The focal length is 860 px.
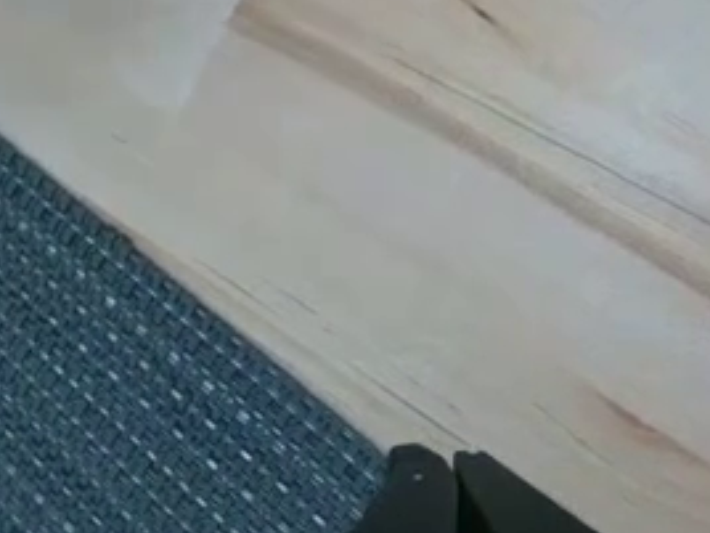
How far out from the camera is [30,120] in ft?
0.677

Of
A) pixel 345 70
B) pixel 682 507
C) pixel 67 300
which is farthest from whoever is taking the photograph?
pixel 67 300

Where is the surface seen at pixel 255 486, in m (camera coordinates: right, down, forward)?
(-0.020, 0.045, 0.174)

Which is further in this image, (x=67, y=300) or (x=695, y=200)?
(x=67, y=300)

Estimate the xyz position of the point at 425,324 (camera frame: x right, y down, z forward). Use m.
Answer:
(0.014, 0.011, 0.165)

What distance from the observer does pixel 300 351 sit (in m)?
0.174

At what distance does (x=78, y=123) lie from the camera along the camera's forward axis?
201mm

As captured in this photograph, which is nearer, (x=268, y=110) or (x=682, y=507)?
(x=682, y=507)

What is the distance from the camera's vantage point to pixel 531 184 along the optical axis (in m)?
0.160

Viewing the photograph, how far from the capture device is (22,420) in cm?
19.9

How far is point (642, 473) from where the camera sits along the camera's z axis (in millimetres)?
147

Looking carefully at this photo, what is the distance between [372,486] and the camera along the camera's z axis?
0.542 ft

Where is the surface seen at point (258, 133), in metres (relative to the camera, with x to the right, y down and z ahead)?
(-0.020, -0.027, 0.183)

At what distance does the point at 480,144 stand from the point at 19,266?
0.112 m

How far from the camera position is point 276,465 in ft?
0.568

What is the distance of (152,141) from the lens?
19.3cm

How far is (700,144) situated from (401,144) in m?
0.055

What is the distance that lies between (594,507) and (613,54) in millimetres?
81

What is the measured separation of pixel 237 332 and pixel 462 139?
61 millimetres

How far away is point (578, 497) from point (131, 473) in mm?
96

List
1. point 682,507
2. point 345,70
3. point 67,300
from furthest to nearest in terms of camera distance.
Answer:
point 67,300 > point 345,70 > point 682,507

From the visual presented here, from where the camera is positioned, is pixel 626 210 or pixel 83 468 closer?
pixel 626 210

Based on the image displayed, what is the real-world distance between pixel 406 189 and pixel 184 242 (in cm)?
5.1
